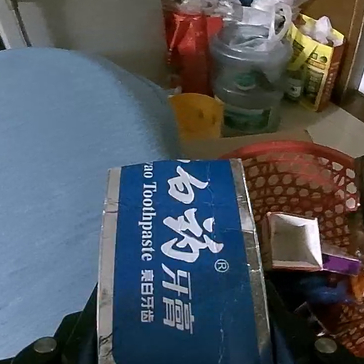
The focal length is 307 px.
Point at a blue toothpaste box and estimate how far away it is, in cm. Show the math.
Pixel: (183, 265)
Edges: (98, 279), (262, 274)
Apparent span = √((262 - 98)² + (279 - 274)²) = 164 px
Real span ≈ 5.4 cm
Distance = focal length · real span / apparent span = 307 · 5.4 / 164 = 10.1 cm
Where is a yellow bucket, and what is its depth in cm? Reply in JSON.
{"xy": [195, 113], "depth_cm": 91.5}
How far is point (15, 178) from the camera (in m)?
0.24
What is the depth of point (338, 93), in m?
1.12
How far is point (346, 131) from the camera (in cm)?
107.8
